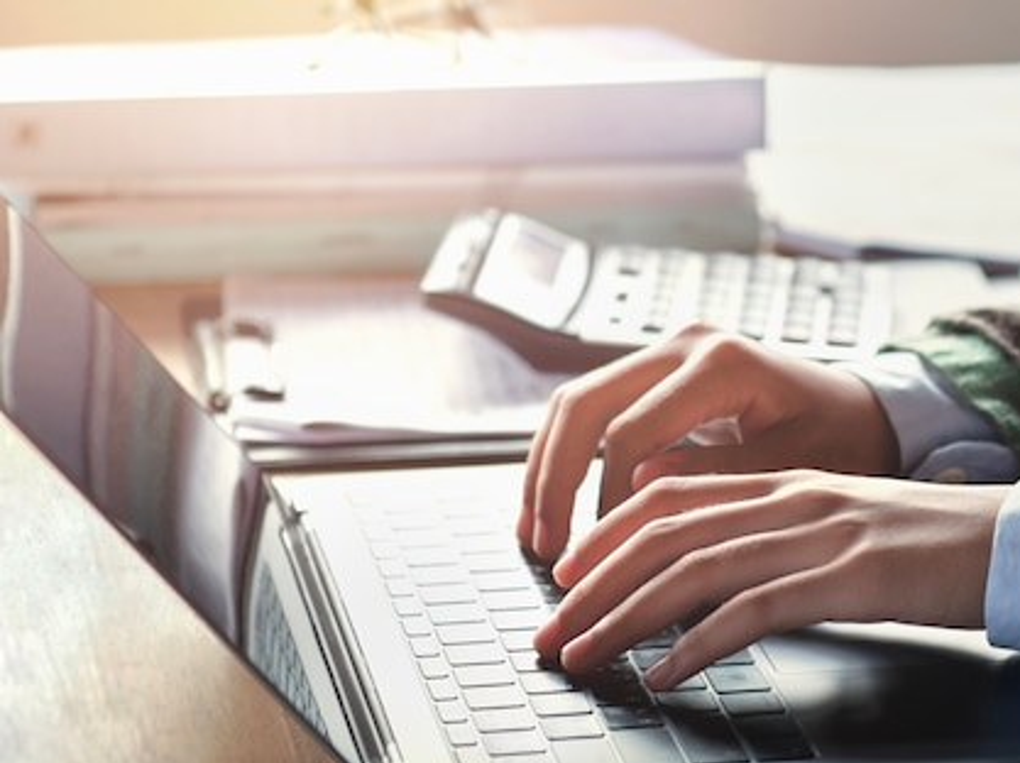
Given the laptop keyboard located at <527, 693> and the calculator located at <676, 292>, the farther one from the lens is the calculator.
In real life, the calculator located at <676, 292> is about 22 cm long.
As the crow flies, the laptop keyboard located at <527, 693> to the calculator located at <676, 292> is 41 cm.
